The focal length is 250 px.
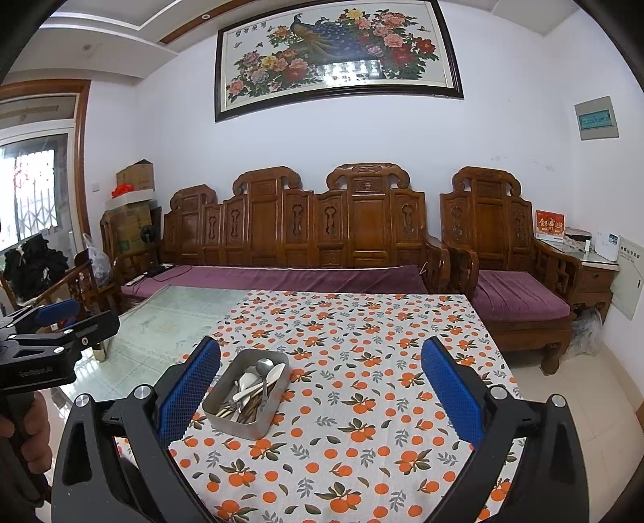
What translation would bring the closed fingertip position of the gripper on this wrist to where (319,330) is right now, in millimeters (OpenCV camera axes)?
(-4, 132, 575)

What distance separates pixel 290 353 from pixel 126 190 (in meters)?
2.129

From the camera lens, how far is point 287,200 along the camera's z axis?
160.8 cm

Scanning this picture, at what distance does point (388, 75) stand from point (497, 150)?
87.3 centimetres

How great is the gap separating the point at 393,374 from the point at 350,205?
1.194 metres

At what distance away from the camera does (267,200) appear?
163.9 centimetres

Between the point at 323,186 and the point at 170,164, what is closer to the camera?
the point at 323,186

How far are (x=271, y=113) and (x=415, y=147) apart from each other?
1016mm

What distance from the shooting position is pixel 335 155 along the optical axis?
4.882ft

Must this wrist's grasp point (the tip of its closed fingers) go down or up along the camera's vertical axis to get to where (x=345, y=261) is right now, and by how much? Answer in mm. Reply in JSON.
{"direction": "up", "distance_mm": 100}

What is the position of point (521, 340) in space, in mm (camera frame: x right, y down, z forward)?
(907, 309, 812)

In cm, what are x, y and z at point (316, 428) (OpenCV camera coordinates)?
(-0.6, 28.4, 38.5)

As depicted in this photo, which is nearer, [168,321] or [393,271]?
[168,321]

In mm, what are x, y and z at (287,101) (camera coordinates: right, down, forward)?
(-231, -1179, 1421)

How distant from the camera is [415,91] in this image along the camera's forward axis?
119.9cm

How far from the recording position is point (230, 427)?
355 mm

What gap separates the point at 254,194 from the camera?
1655 mm

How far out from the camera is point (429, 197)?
141.1 centimetres

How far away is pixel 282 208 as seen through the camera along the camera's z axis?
63.76 inches

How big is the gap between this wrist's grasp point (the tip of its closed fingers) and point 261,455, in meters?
0.353

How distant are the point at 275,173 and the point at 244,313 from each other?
3.663 feet

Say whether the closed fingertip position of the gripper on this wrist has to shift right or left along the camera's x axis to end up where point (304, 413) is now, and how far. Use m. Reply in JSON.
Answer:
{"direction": "left", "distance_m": 0.031}

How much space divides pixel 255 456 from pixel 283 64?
2071 millimetres

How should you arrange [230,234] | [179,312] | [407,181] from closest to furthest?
[179,312]
[407,181]
[230,234]

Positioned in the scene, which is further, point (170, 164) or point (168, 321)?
point (170, 164)

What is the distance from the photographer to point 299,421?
0.403m

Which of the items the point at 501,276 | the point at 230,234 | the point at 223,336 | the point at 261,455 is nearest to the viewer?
the point at 261,455
